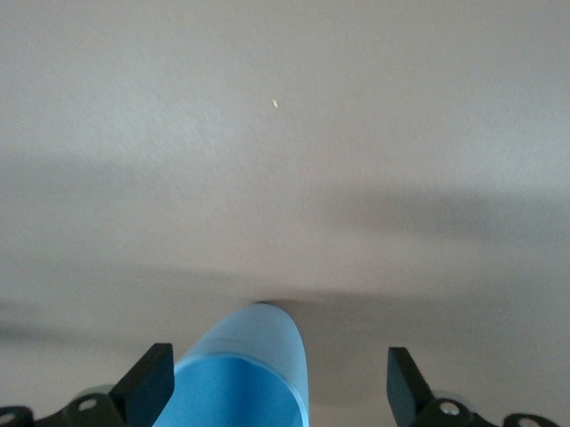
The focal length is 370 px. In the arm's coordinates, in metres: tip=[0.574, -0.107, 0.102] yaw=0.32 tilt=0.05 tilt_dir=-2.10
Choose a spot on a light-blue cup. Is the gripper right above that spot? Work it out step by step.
Light-blue cup: at (247, 386)
Where the gripper would land: (295, 296)
Gap right in the picture: about -0.034 m
Gap up in the picture: about -0.057 m
Picture right, in the arm's axes = (cos(yaw), sin(yaw)) = (cos(0.32), sin(0.32)) = (0.949, 0.315)
Picture up, in the arm's axes = (-sin(yaw), cos(yaw)) = (-0.315, 0.949)
Move = gap right * picture right + gap up * picture up = -0.034 * (0.949, 0.315) + (-0.057) * (-0.315, 0.949) = (-0.014, -0.065) m
Goal = tip + move = (0.574, -0.107) + (-0.014, -0.065) = (0.560, -0.172) m
Distance to move = sqrt((-0.014)^2 + (-0.065)^2) = 0.066 m
Lined up (within 0.02 m)? 0.066 >= 0.02, so no
